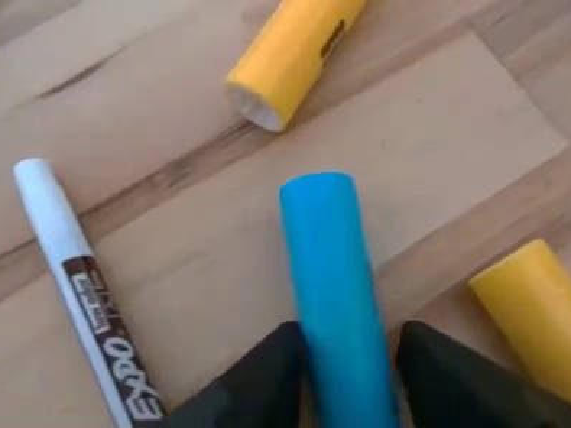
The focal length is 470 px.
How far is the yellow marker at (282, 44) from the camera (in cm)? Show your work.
Physical span ≈ 1.7 cm
Edge pixels: (261, 30), (321, 69)
Span in the image = √((321 - 261)² + (69 - 30)²) = 72 px
Distance from the camera = focal length · physical span / span in the image = 470 · 1.7 / 72 = 11.1 cm
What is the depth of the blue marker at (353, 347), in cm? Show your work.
Physical span ≈ 1.6 cm
Edge pixels: (309, 356), (385, 342)
Span in the image = √((385 - 309)² + (356 - 342)²) = 77 px
Distance from the camera = focal length · physical span / span in the image = 470 · 1.6 / 77 = 9.8 cm
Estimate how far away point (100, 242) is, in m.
0.121
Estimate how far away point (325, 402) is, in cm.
9.5
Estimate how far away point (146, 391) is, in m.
0.105
